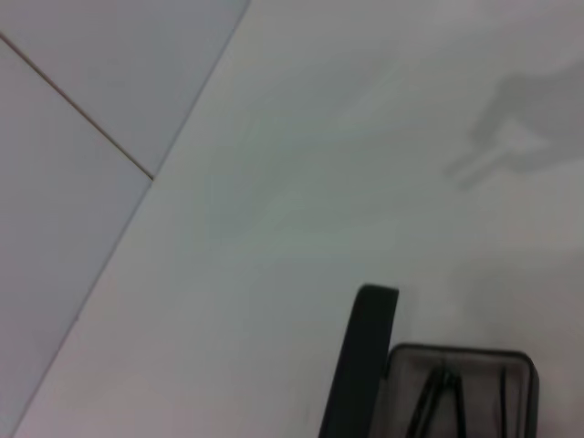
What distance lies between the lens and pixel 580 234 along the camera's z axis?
268mm

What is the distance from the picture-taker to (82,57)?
43.9 cm

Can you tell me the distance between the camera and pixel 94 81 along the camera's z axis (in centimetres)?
44.6

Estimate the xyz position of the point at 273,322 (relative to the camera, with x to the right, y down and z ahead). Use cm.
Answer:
(-0.8, 6.0, 33.1)

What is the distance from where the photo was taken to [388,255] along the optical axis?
0.317 m

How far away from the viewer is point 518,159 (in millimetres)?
312

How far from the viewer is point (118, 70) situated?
465 millimetres

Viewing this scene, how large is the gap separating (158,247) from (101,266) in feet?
0.173

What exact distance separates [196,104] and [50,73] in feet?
0.481

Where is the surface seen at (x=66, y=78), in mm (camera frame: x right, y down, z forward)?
(-167, -110, 427)

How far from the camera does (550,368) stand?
0.786 ft

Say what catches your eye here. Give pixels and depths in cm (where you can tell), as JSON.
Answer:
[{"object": "glasses", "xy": [425, 401]}, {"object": "open case", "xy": [456, 388], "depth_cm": 24.0}]

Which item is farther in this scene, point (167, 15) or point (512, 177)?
point (167, 15)

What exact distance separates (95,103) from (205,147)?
0.095 metres

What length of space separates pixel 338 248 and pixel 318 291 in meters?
0.030

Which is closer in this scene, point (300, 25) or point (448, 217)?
point (448, 217)

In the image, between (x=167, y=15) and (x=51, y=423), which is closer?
(x=51, y=423)

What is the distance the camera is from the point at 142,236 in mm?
449
